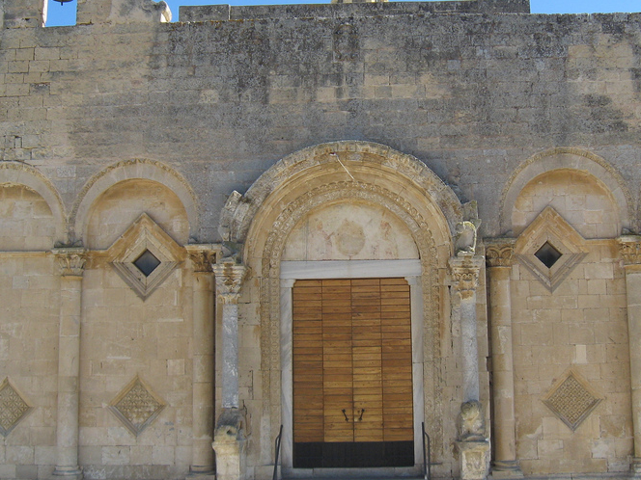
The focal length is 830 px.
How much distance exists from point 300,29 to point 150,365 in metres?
5.50

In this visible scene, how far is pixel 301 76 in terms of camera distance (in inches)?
488

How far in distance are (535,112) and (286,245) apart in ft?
13.8

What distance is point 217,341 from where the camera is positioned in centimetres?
1204

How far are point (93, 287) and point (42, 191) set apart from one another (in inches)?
65.4

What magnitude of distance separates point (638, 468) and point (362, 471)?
12.6 feet

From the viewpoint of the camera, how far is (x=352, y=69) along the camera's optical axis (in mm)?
12371

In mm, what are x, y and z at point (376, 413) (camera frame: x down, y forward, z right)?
(2512, 12011, 817)

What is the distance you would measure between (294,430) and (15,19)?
25.5 feet

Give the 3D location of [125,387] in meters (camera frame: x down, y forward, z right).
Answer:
(2.17, 12.26, -2.86)

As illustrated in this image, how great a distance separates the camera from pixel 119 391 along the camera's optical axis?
1227 cm

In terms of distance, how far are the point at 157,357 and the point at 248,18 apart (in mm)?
5486

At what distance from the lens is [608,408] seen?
11.8 m

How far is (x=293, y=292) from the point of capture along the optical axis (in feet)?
40.5

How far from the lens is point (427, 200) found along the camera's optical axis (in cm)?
1181

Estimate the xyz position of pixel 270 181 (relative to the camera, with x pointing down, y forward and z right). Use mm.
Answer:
(-834, 11822, -707)

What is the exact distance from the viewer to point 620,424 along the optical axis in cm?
1179

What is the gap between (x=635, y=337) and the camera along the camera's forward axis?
463 inches
